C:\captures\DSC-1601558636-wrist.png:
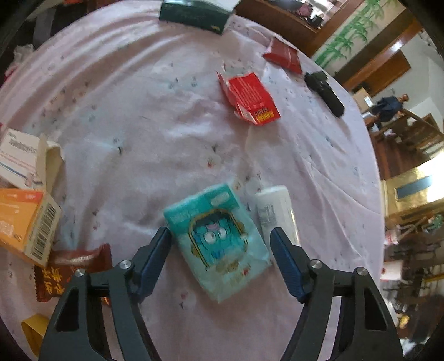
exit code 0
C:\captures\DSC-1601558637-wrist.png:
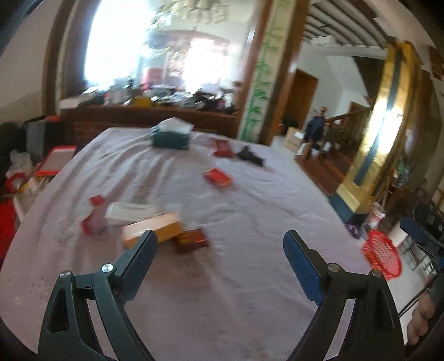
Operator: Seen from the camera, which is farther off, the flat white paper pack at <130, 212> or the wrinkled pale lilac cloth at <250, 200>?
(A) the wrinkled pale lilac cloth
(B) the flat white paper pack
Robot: A
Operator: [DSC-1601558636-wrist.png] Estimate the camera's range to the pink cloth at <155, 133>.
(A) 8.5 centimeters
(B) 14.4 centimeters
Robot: B
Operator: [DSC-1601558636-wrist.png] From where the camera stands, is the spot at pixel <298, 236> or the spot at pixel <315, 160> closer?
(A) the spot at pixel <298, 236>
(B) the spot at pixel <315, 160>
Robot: A
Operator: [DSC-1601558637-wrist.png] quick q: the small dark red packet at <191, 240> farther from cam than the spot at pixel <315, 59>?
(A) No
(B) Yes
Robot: A
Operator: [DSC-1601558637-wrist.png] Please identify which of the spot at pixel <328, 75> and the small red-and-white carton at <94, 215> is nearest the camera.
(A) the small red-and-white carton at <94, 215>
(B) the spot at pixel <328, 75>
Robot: A
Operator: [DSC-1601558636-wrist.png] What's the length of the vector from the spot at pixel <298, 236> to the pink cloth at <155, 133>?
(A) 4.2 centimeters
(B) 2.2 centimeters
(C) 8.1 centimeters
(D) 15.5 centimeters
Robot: D
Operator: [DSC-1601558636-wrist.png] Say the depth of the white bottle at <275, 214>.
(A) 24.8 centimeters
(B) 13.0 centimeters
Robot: B
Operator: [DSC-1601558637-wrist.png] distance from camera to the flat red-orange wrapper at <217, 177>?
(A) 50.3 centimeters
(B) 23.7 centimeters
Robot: A
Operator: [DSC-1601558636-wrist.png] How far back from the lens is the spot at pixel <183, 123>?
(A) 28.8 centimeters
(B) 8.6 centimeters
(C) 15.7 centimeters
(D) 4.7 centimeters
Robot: C
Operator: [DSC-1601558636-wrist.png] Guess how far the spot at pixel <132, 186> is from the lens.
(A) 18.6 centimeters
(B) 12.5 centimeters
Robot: B
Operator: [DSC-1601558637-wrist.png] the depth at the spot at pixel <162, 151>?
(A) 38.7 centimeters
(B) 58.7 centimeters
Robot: B
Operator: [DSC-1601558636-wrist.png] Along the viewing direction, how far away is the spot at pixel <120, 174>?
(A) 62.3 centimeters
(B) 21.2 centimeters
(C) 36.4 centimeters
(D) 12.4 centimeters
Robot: D
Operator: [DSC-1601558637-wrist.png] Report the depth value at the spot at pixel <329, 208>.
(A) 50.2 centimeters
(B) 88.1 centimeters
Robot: A
